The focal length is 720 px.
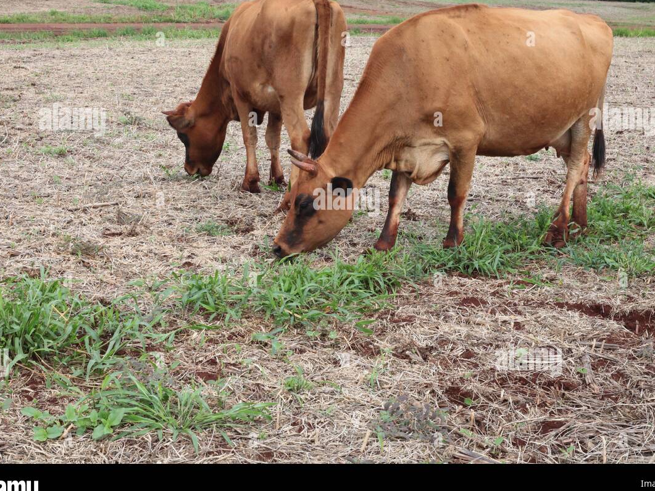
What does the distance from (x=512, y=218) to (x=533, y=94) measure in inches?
57.0

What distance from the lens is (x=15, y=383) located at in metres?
3.85

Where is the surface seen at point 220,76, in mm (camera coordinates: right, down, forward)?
(-1127, -1780, 7560)

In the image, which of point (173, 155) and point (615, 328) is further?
point (173, 155)

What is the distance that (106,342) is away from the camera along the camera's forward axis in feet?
13.8

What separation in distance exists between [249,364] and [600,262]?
2.88 m

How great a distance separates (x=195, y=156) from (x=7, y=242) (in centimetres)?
247

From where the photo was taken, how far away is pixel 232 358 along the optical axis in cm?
412

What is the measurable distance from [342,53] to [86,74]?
7703 mm

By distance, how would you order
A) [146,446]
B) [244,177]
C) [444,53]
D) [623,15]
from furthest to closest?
1. [623,15]
2. [244,177]
3. [444,53]
4. [146,446]

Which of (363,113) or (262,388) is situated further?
(363,113)

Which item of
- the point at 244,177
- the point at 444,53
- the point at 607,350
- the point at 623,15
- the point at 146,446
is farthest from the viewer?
the point at 623,15

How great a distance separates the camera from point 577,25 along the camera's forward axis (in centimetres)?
606

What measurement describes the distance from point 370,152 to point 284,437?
8.14 ft

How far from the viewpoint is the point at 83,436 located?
3416 mm

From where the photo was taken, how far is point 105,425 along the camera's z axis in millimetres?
3406

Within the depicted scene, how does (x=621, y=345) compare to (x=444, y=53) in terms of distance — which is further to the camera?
(x=444, y=53)

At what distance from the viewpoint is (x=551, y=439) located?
3.43 m

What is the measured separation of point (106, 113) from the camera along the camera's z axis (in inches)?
401

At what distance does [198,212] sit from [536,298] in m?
3.25

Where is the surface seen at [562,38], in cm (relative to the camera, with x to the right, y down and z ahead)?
(192, -169, 580)

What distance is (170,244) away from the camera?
586cm

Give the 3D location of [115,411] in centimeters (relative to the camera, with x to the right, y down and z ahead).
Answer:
(-101, 79, 348)
